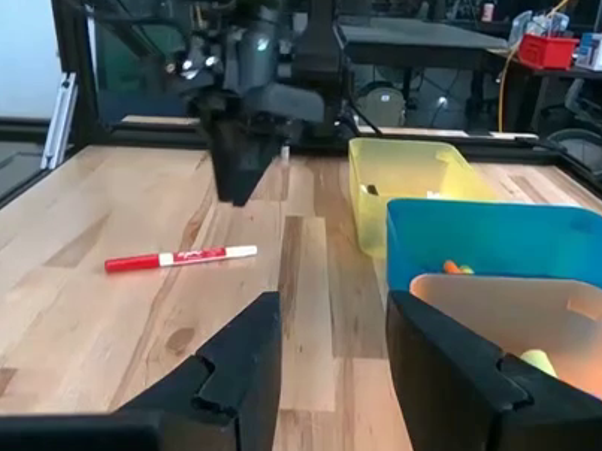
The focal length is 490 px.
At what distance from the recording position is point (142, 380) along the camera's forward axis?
0.315 m

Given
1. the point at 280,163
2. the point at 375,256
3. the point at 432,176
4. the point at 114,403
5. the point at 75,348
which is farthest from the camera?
the point at 280,163

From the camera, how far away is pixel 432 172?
2.084 feet

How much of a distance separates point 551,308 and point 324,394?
0.161m

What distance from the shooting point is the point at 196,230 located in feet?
1.672

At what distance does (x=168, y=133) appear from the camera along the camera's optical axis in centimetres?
77.1

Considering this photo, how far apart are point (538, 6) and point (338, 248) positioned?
12.416 ft

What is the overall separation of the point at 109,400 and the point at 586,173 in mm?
675

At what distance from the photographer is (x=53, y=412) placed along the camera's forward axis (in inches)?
11.27

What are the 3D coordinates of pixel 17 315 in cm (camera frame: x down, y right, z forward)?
(6.9, -21.8, 36.7)

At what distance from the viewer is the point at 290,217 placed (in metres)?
0.546

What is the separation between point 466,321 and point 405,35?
104.0cm

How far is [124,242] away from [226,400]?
45.0cm

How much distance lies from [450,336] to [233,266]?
14.87 inches

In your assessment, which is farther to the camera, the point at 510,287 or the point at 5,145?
the point at 5,145

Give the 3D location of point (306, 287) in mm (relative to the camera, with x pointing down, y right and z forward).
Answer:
(54, 5, 423)

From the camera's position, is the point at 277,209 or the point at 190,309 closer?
the point at 190,309

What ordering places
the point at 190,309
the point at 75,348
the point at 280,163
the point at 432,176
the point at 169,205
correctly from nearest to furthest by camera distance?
the point at 75,348, the point at 190,309, the point at 169,205, the point at 432,176, the point at 280,163

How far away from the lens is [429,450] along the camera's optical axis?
8.0 cm

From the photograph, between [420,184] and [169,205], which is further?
[420,184]

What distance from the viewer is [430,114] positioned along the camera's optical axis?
3.559 meters

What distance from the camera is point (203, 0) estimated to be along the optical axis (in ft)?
1.076

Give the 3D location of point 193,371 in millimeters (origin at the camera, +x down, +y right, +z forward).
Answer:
(21, -15, 69)
